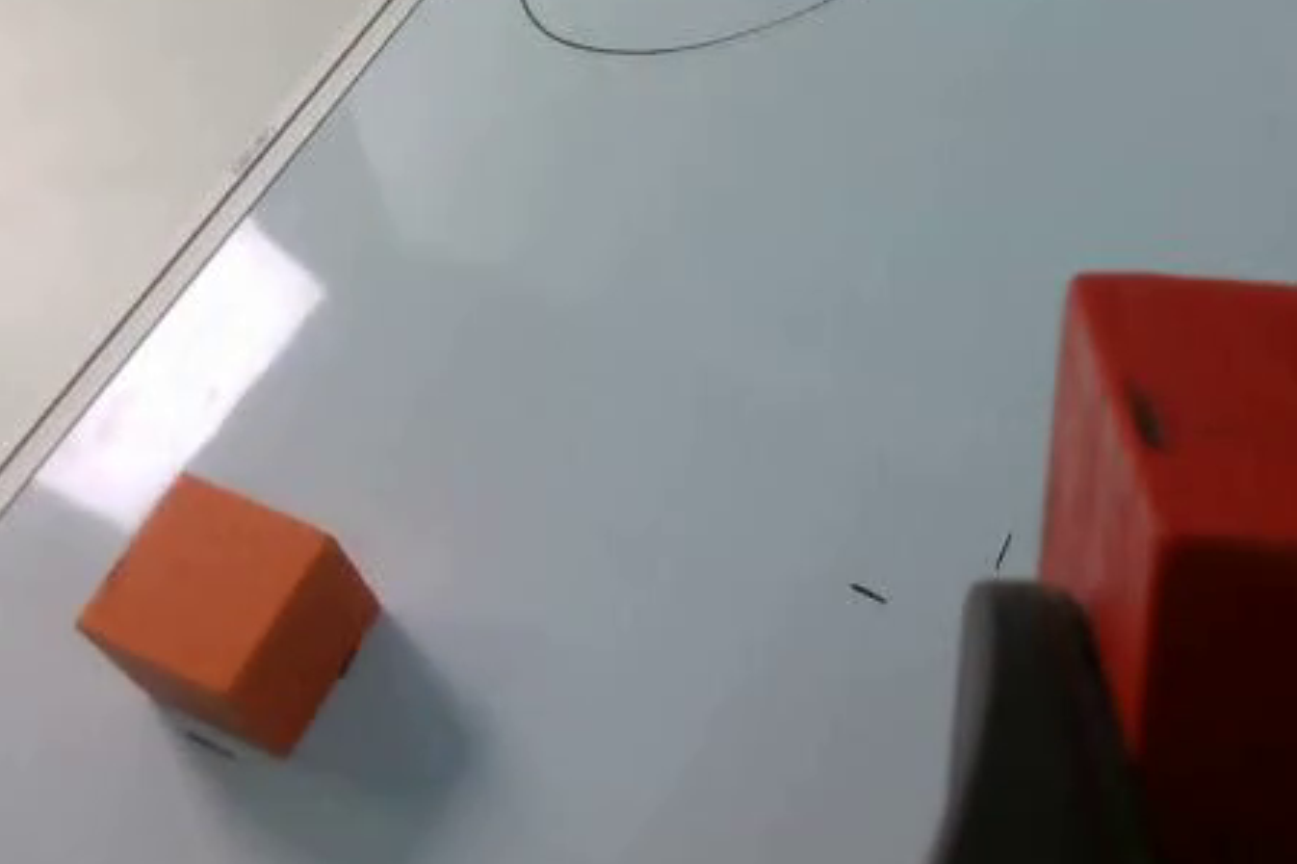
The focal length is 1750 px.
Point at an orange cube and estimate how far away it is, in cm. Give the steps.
Position in the image: (235, 608)
Endpoints: (130, 543), (336, 677)
Size in pixels = √((336 − 130)² + (677 − 543)²) = 246 px
Actual size ≈ 6.7 cm
Distance from the camera = focal length × actual size ÷ size in pixels = 1750 × 6.7 ÷ 246 = 47.7 cm
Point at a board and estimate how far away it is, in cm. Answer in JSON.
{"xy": [634, 310], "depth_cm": 56.6}
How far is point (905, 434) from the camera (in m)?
0.534
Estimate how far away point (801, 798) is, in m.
0.475
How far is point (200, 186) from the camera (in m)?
0.613
